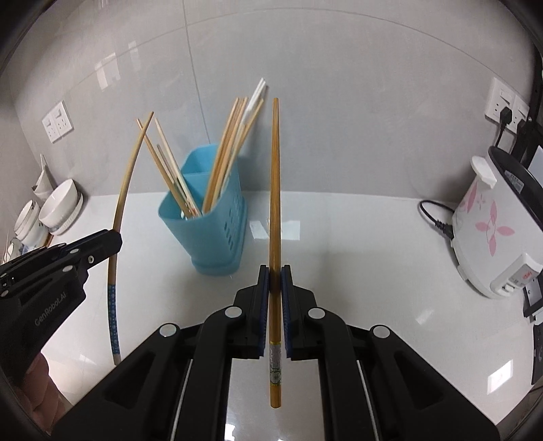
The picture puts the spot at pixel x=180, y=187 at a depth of ten inches.
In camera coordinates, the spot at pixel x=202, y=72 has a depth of nine inches.
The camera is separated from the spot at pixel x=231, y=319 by three inches.
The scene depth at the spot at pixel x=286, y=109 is eleven inches.
